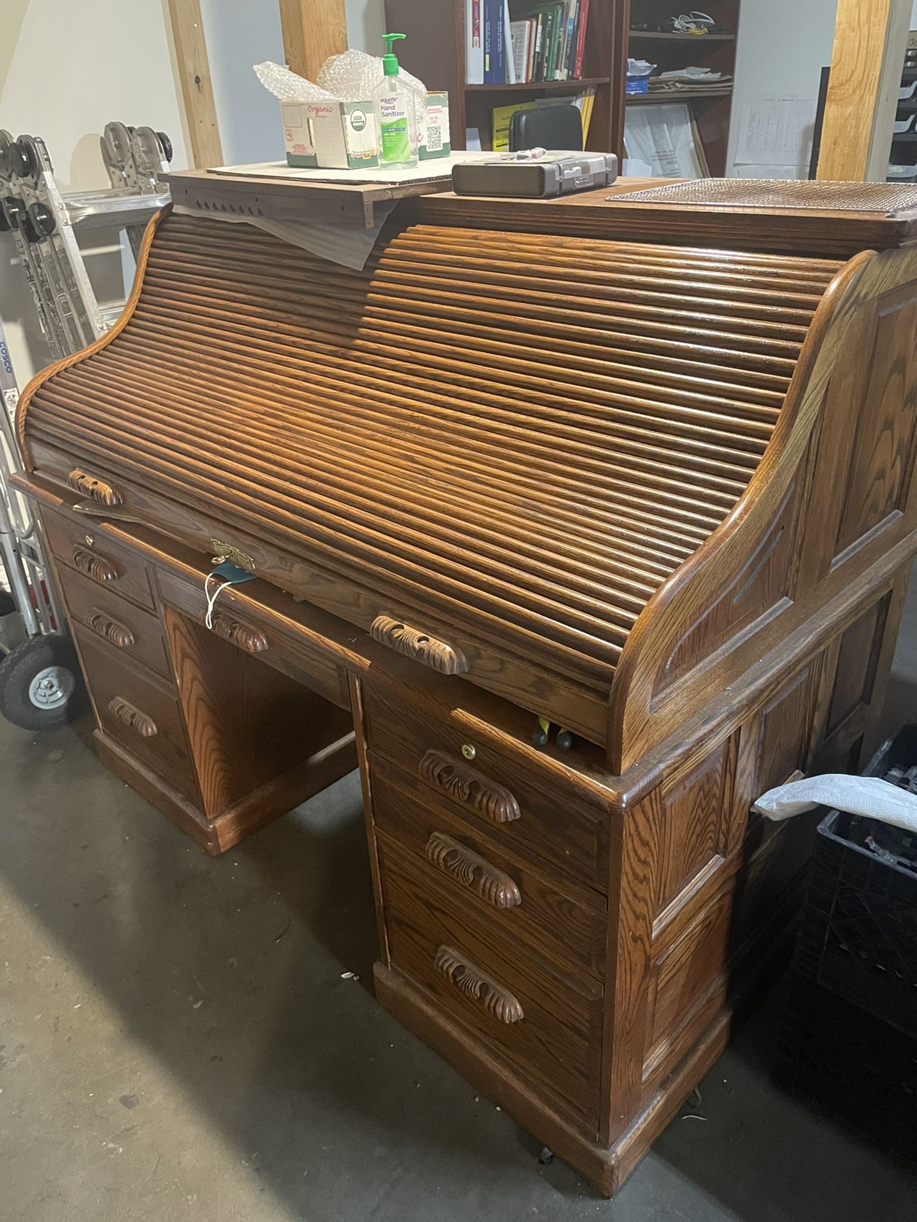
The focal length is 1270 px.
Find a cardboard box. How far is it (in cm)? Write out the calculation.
Location: (330, 135)
Edges: (284, 128), (378, 140)
Size in the image = sqrt((378 - 284)^2 + (140 - 128)^2) = 95 px
Physical size ≈ 14.2 cm
Distance from the camera = focal length * physical size / size in the image = 1270 * 14.2 / 95 = 189.8 cm
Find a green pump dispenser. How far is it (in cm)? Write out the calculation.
Location: (395, 112)
Edges: (388, 34), (400, 165)
Size in the image = sqrt((400 - 388)^2 + (165 - 34)^2) = 132 px
Physical size ≈ 19.3 cm
Distance from the camera = focal length * physical size / size in the image = 1270 * 19.3 / 132 = 185.7 cm
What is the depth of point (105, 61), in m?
2.634
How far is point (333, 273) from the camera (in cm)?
189.0
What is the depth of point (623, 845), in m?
1.437
